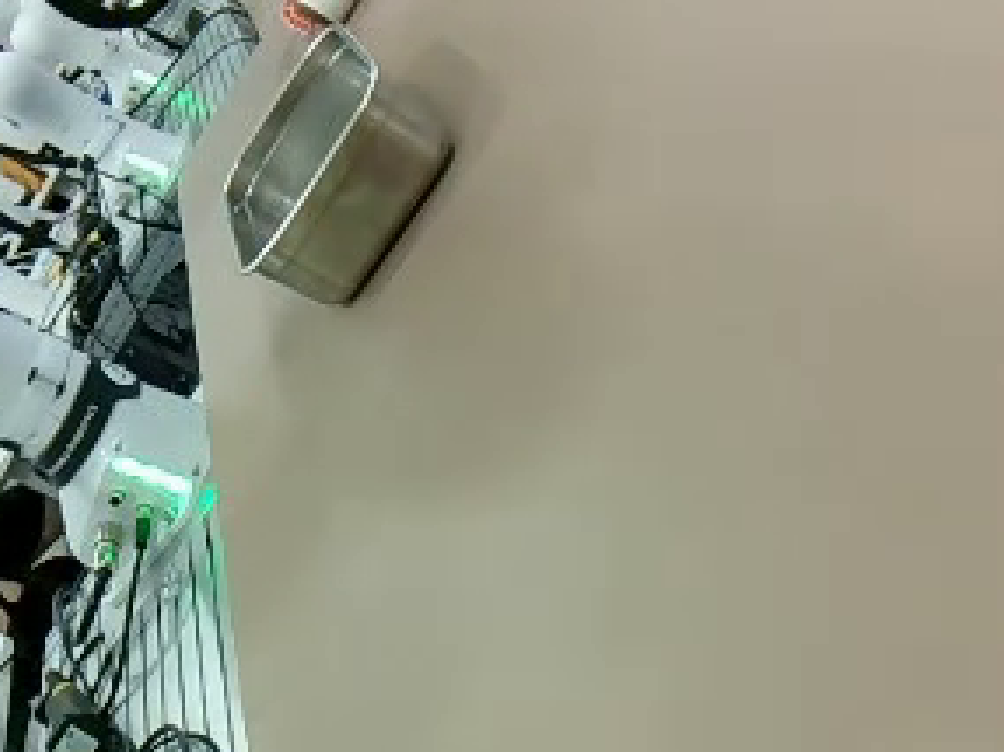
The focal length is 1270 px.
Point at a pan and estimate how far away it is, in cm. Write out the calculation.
Pixel: (334, 166)
Edge pixels: (270, 280), (393, 84)
Apparent span = √((393 − 270)² + (280 − 84)²) = 231 px
Actual span ≈ 11.7 cm
Distance = focal length × actual span / apparent span = 1270 × 11.7 / 231 = 64.3 cm
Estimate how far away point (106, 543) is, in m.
1.189
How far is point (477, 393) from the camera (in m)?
0.489
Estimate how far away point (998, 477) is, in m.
0.256
